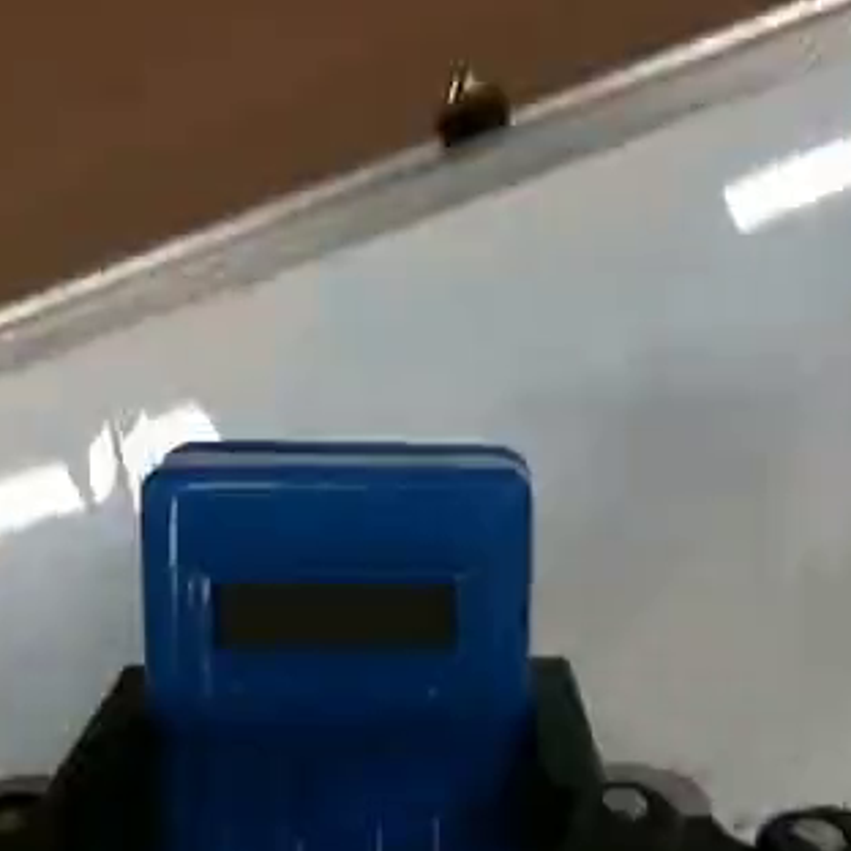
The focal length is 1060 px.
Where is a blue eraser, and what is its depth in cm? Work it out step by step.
Location: (334, 598)
Edge pixels: (154, 709), (530, 709)
Size in the image = 530 − 154 = 376 px
Actual size ≈ 4.7 cm
Distance from the camera = focal length × actual size / size in the image = 1060 × 4.7 / 376 = 13.2 cm
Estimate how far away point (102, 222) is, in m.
0.26
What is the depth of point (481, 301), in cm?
23.8
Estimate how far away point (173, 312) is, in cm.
25.0
